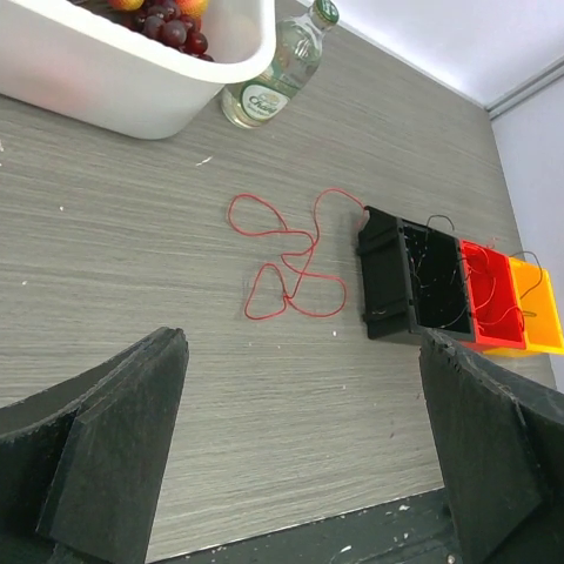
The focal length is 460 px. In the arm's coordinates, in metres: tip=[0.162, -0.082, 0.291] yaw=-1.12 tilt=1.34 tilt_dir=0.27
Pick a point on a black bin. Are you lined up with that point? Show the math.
Black bin: at (398, 257)
Where the gripper would land if it went straight down: (90, 422)
Gap right in the picture ≈ 0.286 m
Gap up in the picture ≈ 0.194 m
Picture right, in the arm's axes = (cos(yaw), sin(yaw)) = (cos(-1.12), sin(-1.12)) = (0.436, -0.900)
Picture up, in the arm's axes = (-sin(yaw), cos(yaw)) = (0.900, 0.436)
Move = gap right × picture right + gap up × picture up = 0.286 × (0.436, -0.900) + 0.194 × (0.900, 0.436) = (0.299, -0.173) m
New position = tip + move = (0.162, -0.082) + (0.299, -0.173) = (0.461, -0.255) m
Length of the move = √(0.299² + (-0.173)²) = 0.345 m
Lined up (within 0.02 m)? 0.345 ≥ 0.02, so no
